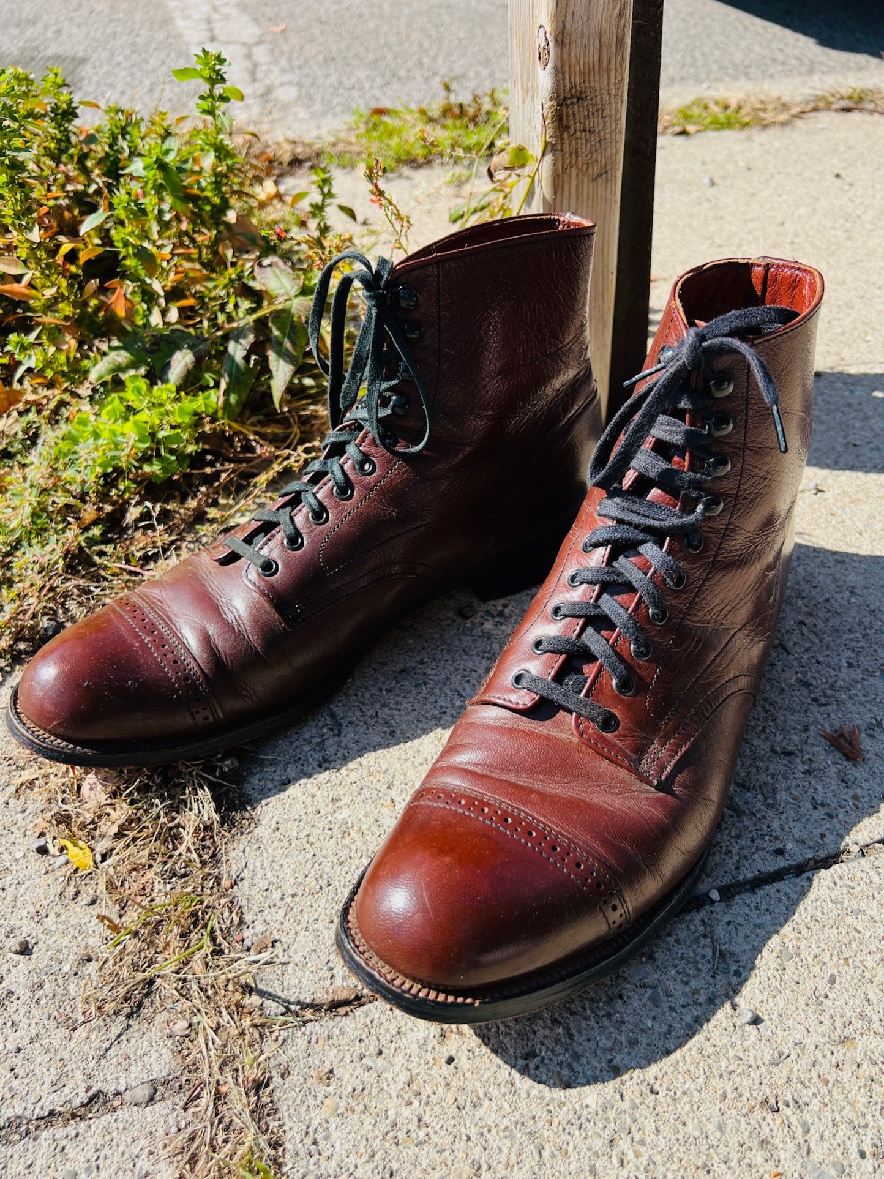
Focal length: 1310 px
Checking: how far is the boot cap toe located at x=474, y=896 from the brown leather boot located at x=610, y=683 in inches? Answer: 3.5 inches
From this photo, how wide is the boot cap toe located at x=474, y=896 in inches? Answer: 3.1 inches
